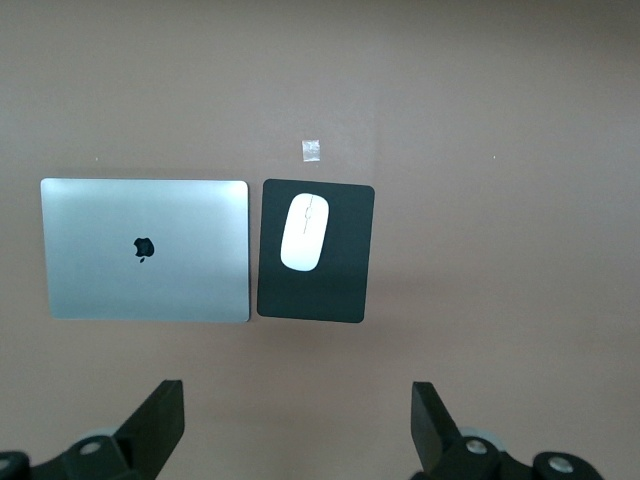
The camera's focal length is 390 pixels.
How far does point (152, 241) lie from the point of view of this shot?
a) 0.359 m
b) 0.567 m
c) 0.227 m
b

How far does point (547, 360) lie from the point of view of this shot?
a) 0.965 m
b) 1.560 m
c) 0.596 m
d) 0.369 m
c

How far does point (269, 212) lie from the point of view of this shot?
a) 0.570 m
b) 0.305 m
a

How far does point (197, 276) lie from the point of view of this shot?
a) 0.352 m
b) 0.216 m
c) 0.574 m
d) 0.132 m
c

How far does point (604, 403) lie from the point of view of this shot?
a) 1.140 m
b) 0.605 m
c) 2.149 m
d) 4.050 m
b

How far does point (242, 423) lie from the point of view of this shot?
a) 0.364 m
b) 0.215 m
c) 0.614 m
c

i need the depth for point (323, 417)
a) 0.306 m
b) 0.612 m
b

Work out how far point (242, 423) is from point (269, 212).
a) 0.477 m
b) 0.672 m
c) 0.946 m
d) 0.339 m
d

